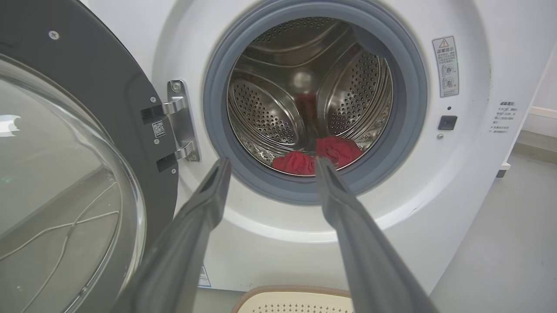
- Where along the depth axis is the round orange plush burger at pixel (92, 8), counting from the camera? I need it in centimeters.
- I can't see the round orange plush burger here.
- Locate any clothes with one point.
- (337, 150)
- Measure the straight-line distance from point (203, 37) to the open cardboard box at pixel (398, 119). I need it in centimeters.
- There isn't an open cardboard box in this view.
